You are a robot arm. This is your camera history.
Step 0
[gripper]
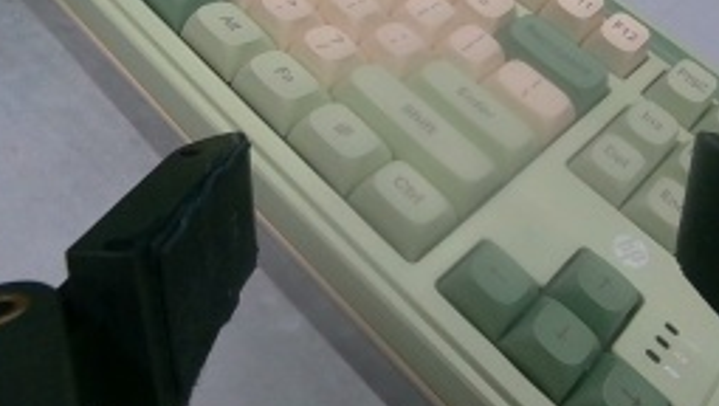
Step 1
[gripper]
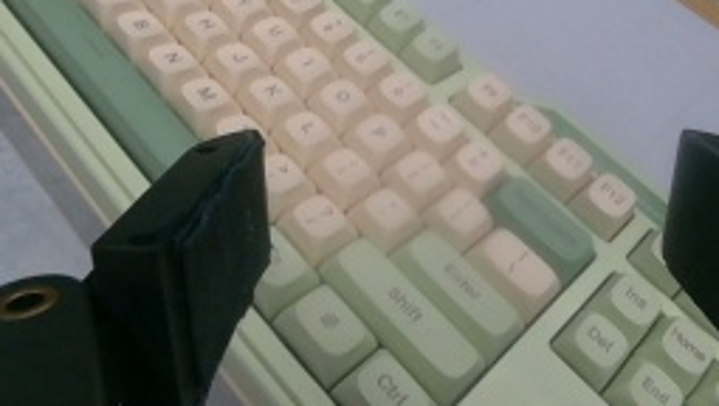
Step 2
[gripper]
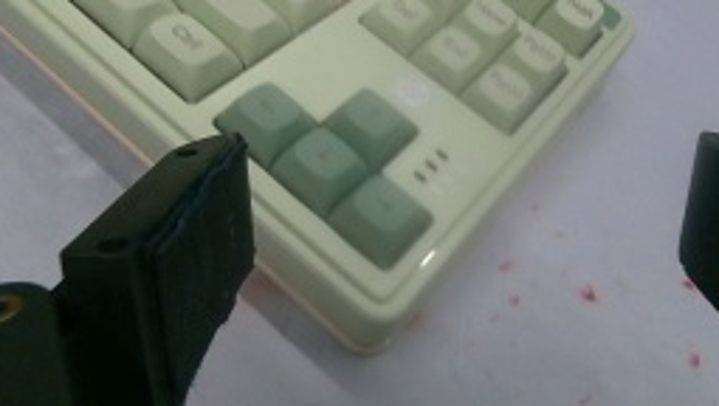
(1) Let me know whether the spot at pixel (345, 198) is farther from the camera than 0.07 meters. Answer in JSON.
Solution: {"value": true}
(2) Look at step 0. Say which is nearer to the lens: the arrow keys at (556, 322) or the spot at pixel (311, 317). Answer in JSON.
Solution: {"value": "arrow keys at (556, 322)"}
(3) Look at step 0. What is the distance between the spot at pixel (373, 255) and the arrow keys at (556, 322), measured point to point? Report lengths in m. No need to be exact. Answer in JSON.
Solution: {"value_m": 0.04}
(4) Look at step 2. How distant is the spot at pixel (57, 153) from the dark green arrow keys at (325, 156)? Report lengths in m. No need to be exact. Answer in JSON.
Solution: {"value_m": 0.07}
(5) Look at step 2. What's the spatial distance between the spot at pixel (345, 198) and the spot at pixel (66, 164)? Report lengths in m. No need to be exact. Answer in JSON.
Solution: {"value_m": 0.07}
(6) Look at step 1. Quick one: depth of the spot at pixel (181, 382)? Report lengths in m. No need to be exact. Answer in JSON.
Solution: {"value_m": 0.08}
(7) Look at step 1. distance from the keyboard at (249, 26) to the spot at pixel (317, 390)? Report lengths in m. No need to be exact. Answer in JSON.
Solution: {"value_m": 0.13}
